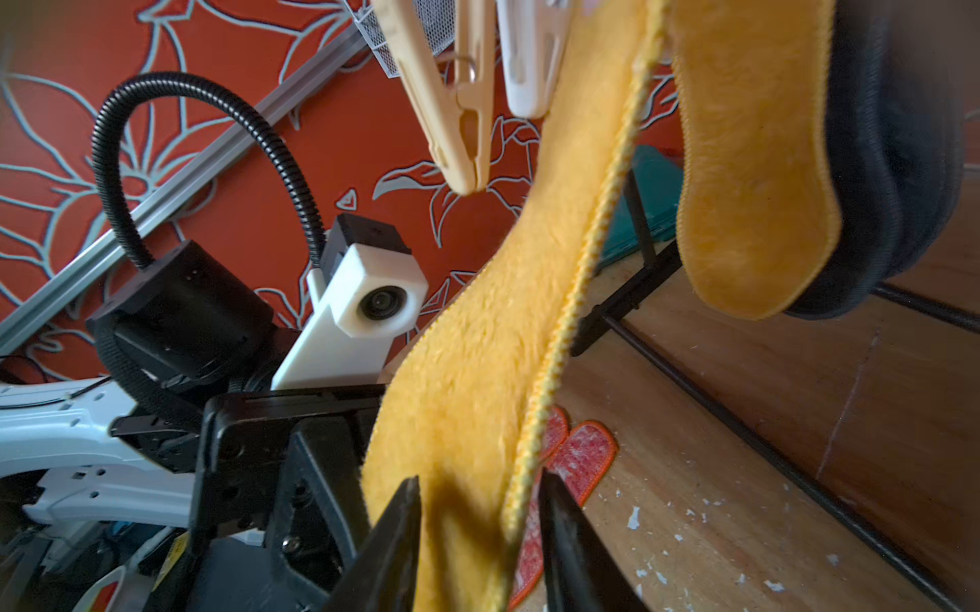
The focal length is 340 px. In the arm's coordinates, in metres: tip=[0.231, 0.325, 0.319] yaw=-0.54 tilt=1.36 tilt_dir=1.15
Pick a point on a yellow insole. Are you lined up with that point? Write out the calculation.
Yellow insole: at (467, 398)
Going straight down, the gripper lands at: (481, 493)
Error right in the picture: about 0.006 m (as if seen from straight overhead; perspective puts the point's pixel left of the landing spot)
Error up in the picture: about 0.015 m
Picture right, in the arm's axes = (cos(yaw), sin(yaw)) = (cos(-0.54), sin(-0.54)) = (0.858, -0.514)
Picture up, in the arm's axes = (-sin(yaw), cos(yaw)) = (0.514, 0.858)
Move = error right * picture right + error up * picture up = 0.006 * (0.858, -0.514) + 0.015 * (0.514, 0.858) = (0.013, 0.010) m
Target = tip + move = (0.231, 0.325) + (0.013, 0.010) = (0.244, 0.335) m
Distance to move = sqrt(0.013^2 + 0.010^2) = 0.016 m
Lined up (within 0.02 m)? 0.016 < 0.02, so yes
